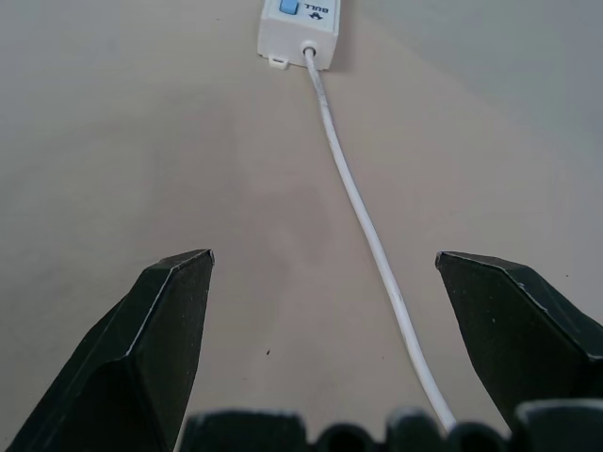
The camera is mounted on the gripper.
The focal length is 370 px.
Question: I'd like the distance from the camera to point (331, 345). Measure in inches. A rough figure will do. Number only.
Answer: 8

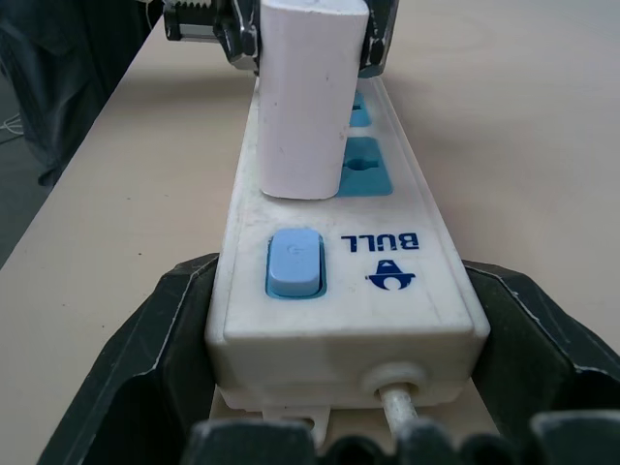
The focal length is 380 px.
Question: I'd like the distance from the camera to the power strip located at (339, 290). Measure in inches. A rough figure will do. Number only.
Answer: 3

